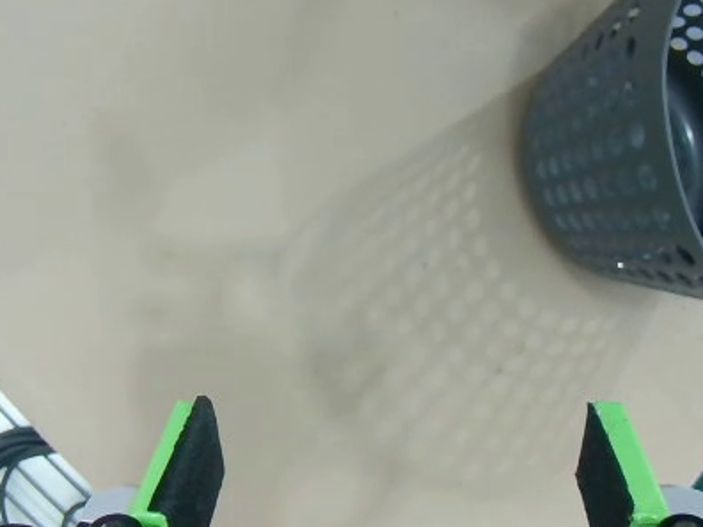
In this image, the depth of point column 693, row 84 is roughly 48.3 centimetres.
The distance separating point column 654, row 132 and point column 327, row 71 is roughly 23.8 centimetres.
As the crow flies, point column 693, row 84 to point column 538, row 224 is 19.4 centimetres.
Comparing point column 654, row 132 with point column 93, row 77, the object at greater depth is point column 93, row 77.
The depth of point column 538, row 224 is 47.5 centimetres.
From the lens, point column 423, row 66 is about 45.7 centimetres away.
